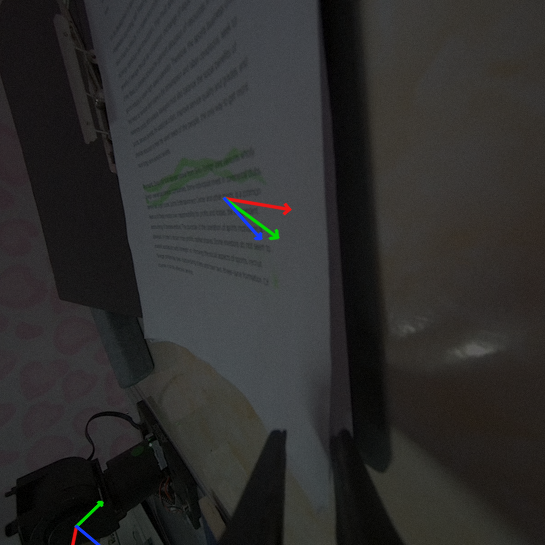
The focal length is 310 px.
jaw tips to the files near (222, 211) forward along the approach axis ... 62 mm
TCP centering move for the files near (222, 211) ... 33 mm to the left; 52 mm up
